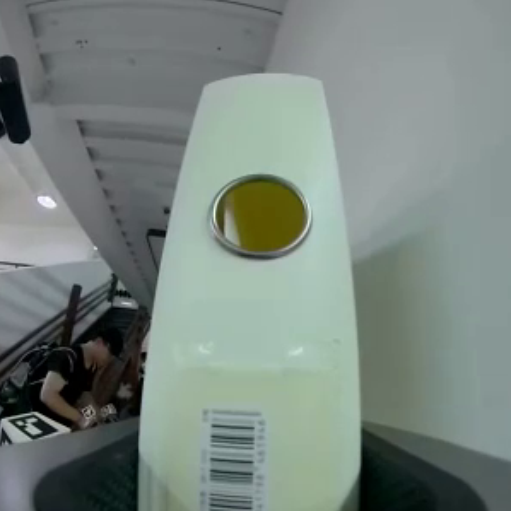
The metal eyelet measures four centimetres across.
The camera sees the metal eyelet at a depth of ten centimetres.
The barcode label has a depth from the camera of eight centimetres.
